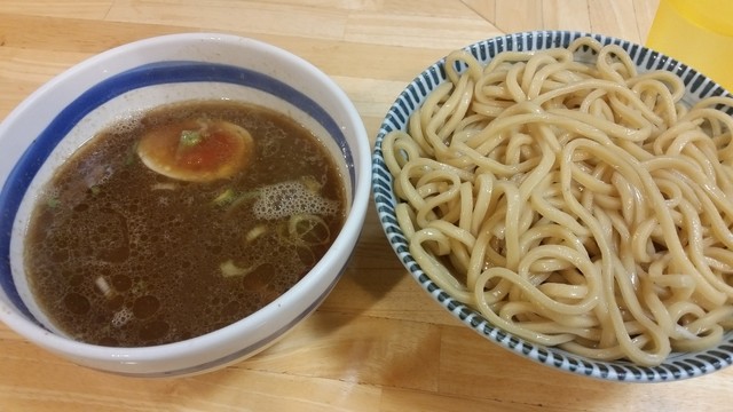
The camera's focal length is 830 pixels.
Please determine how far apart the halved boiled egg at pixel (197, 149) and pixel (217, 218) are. Just about 0.039 meters.
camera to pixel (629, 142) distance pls Approximately 0.357 meters.
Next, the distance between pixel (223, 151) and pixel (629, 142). 0.175 meters
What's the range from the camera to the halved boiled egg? It's 0.358 meters away.
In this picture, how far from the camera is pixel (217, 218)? I'd say 0.336 meters.
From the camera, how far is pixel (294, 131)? Its depth is about 0.359 meters.
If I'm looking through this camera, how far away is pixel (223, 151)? 0.357 meters.
